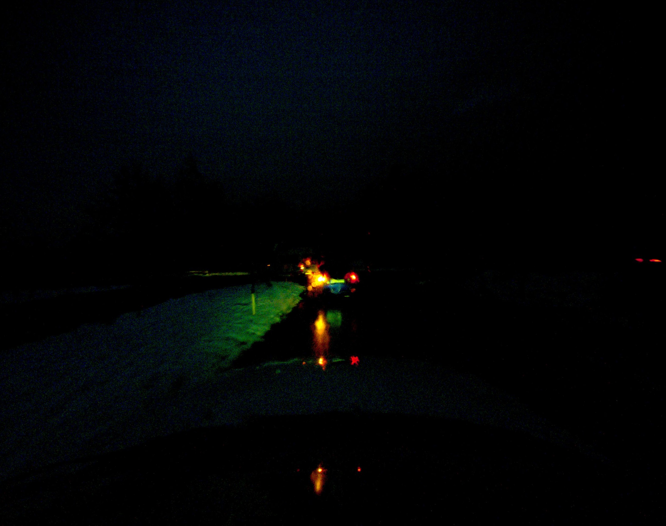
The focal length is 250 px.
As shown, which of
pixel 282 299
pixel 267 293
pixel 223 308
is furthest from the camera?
pixel 267 293

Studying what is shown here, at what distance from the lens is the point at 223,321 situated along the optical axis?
228 inches

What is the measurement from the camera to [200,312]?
6634 millimetres

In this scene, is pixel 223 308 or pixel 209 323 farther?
pixel 223 308

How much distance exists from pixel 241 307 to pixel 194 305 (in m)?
1.46

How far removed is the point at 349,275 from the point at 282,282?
8.34 m

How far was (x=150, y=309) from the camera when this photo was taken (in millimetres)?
7418

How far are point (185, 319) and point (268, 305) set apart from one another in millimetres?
2459

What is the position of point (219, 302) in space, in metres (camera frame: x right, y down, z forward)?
(-3.81, 1.31, 8.01)

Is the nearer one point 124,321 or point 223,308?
point 124,321

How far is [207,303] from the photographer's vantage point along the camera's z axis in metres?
7.80

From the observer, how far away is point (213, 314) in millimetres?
6349

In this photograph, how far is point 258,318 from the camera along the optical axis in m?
6.30

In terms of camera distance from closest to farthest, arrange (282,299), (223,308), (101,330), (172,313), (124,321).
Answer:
1. (101,330)
2. (124,321)
3. (172,313)
4. (223,308)
5. (282,299)

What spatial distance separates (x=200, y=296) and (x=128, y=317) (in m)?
3.36

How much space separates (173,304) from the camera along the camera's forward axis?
8048mm

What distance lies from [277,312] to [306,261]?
1257cm

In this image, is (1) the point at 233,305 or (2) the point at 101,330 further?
(1) the point at 233,305

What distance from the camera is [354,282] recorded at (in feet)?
31.9

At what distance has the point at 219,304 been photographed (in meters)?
7.84

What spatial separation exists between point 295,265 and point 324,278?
35.2ft

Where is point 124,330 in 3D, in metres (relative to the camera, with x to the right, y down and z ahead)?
(-4.21, 1.35, 4.92)

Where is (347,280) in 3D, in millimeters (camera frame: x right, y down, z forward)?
(389, 716, 9598)
